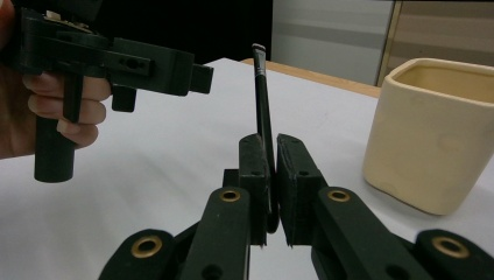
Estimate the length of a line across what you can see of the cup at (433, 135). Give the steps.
Actual size ≈ 13.1 cm
Edges: (416, 207), (451, 61)
Size in pixels = √((451 - 416)² + (207 - 61)²) = 150 px
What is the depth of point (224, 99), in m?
0.44
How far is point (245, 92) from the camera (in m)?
0.46
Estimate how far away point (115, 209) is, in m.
0.25
